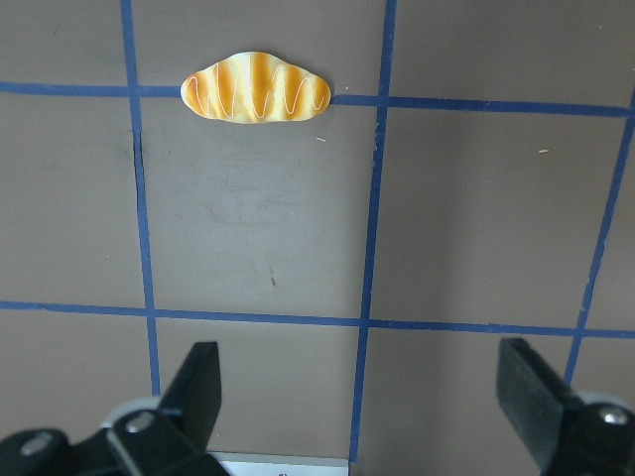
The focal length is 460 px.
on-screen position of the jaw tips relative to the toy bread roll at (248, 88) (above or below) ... below
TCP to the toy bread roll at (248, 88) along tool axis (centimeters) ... 27.2
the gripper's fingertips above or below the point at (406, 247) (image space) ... below
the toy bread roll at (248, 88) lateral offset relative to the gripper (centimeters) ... left by 8.5
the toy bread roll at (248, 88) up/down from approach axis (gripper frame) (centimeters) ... up by 11.4
